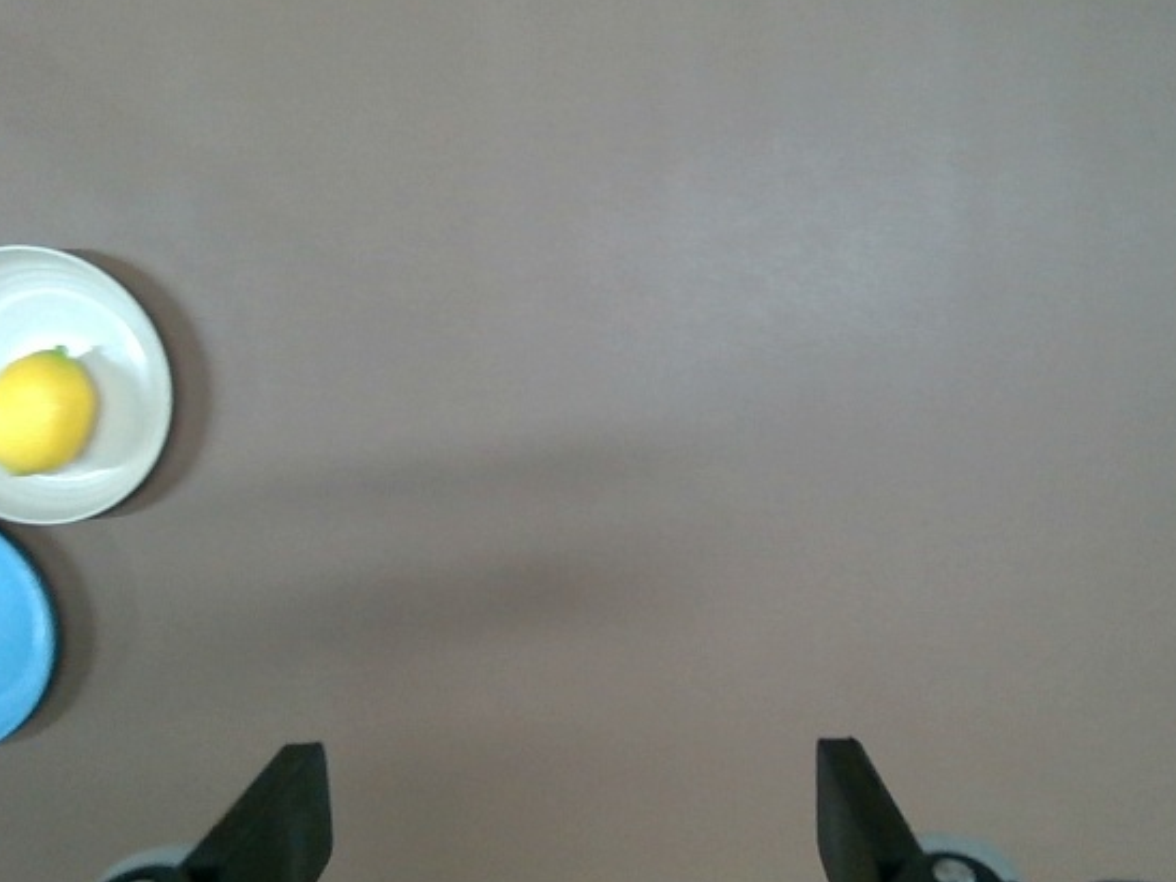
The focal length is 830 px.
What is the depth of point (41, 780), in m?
0.650
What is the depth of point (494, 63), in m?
0.573
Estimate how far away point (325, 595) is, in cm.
62.4
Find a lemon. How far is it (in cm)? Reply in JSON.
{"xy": [35, 423], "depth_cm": 55.0}
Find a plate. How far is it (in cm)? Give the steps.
Location: (11, 301)
Endpoints: (54, 250), (54, 522)
Apparent span = 522 − 250 = 272 px
True span ≈ 19.5 cm
Depth = focal length × true span ÷ apparent span = 830 × 19.5 ÷ 272 = 59.5 cm
